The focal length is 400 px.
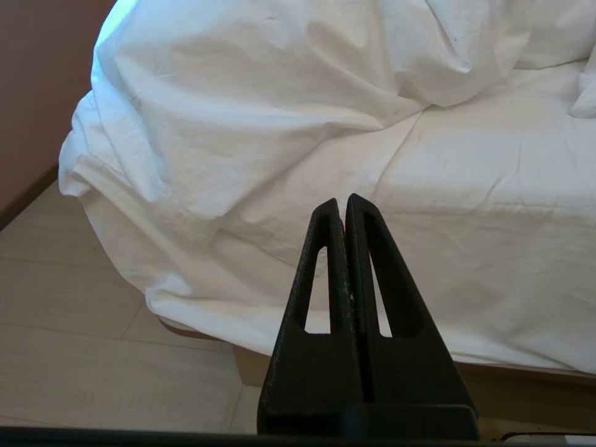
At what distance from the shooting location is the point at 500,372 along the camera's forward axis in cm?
49.8

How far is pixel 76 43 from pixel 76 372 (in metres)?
1.200

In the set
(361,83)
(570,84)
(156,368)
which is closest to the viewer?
(361,83)

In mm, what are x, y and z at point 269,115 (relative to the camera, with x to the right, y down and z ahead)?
(-28, -106, 401)

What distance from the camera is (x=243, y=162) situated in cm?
40.1

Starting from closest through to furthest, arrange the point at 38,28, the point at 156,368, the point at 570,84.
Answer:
the point at 570,84 < the point at 156,368 < the point at 38,28

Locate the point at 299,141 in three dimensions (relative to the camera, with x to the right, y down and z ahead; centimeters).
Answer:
(0.2, -7.9, 39.7)

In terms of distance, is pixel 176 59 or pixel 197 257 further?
pixel 197 257

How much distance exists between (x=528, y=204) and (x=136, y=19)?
442mm

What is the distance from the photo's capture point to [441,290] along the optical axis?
18.35 inches

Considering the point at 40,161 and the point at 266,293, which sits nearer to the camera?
the point at 266,293

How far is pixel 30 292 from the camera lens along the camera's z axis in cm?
104.1

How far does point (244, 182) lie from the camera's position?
1.328 feet

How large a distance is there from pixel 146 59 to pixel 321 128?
197 millimetres

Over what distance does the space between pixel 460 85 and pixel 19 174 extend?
4.506 ft

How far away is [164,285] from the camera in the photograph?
55.6 cm

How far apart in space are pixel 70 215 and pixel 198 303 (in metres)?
0.924

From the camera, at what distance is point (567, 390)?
57.1cm

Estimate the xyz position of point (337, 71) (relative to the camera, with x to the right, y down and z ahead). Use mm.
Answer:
(37, -142, 382)

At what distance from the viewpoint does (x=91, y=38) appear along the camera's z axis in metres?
1.556

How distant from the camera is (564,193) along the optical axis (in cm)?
37.8

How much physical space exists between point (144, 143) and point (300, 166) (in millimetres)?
175

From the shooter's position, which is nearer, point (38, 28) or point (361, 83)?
point (361, 83)
